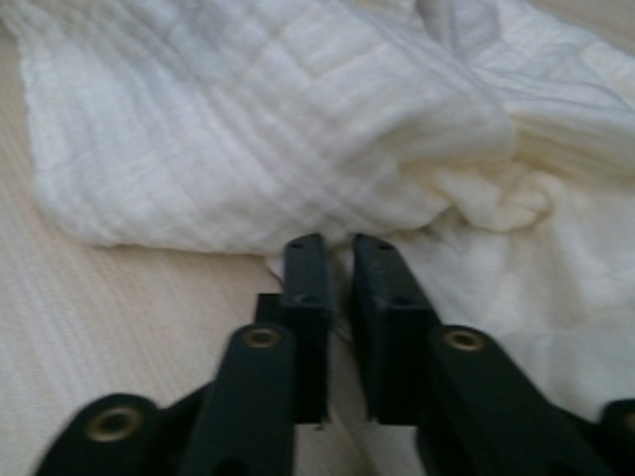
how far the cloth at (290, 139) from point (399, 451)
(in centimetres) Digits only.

7.2

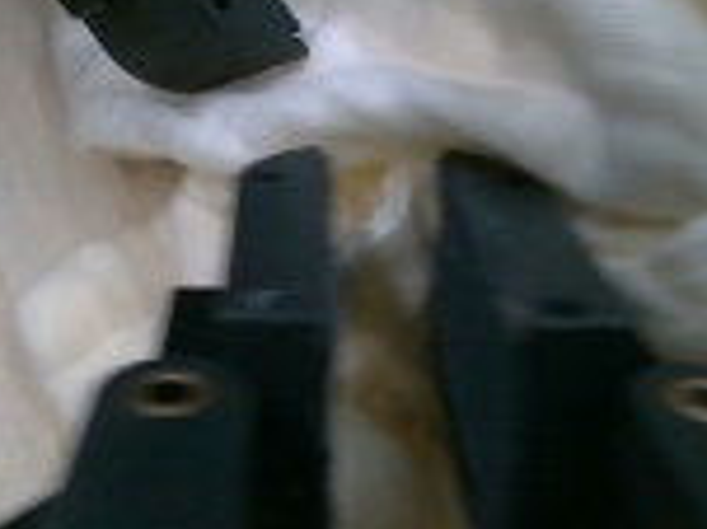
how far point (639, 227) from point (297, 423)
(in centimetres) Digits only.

4.0

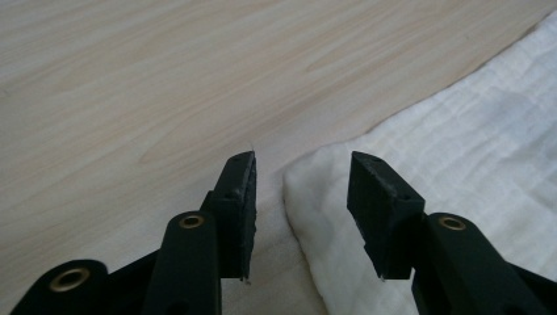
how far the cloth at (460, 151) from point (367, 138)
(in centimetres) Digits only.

4.6

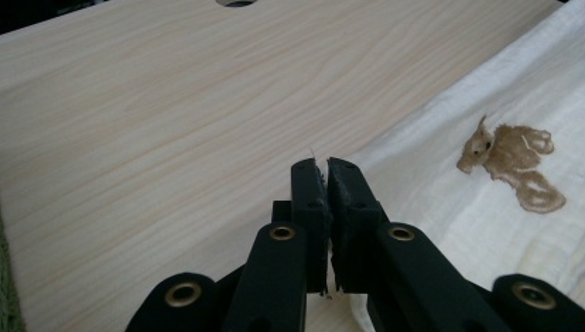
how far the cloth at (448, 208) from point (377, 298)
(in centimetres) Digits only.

13.0

